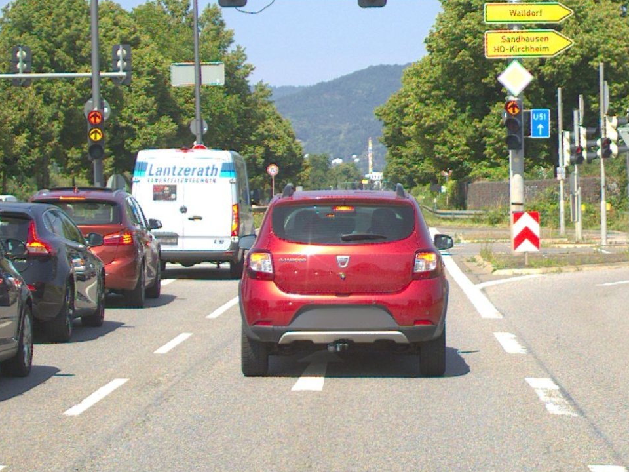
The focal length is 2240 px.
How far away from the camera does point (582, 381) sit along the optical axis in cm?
1815

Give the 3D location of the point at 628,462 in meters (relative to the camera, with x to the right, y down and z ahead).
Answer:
(1.77, 1.27, 12.65)

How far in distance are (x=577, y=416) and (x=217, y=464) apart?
11.1 feet

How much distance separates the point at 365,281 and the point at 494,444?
4479 mm

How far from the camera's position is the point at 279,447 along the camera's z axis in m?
13.5

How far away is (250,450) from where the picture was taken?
13458mm

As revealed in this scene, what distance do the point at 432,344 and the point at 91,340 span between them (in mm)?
5512

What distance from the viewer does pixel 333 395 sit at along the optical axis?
664 inches

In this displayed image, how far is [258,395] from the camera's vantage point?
55.7 ft

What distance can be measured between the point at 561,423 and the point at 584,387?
110 inches

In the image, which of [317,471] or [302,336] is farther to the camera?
[302,336]

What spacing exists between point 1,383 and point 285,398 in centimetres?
257

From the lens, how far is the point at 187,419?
15.3m

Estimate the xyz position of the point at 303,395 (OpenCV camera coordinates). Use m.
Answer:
(-0.08, 1.19, 16.85)

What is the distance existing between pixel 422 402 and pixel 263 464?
3721 mm

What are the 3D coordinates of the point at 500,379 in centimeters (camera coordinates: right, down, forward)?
(153, 117, 1835)

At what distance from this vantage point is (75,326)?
75.2 feet

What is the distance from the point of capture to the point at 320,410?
15.7 meters

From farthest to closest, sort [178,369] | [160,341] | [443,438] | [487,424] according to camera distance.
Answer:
[160,341], [178,369], [487,424], [443,438]

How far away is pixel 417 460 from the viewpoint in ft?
41.9

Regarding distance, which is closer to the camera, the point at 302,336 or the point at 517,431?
the point at 517,431

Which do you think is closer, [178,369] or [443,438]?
[443,438]

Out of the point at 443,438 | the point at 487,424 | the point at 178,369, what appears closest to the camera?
the point at 443,438
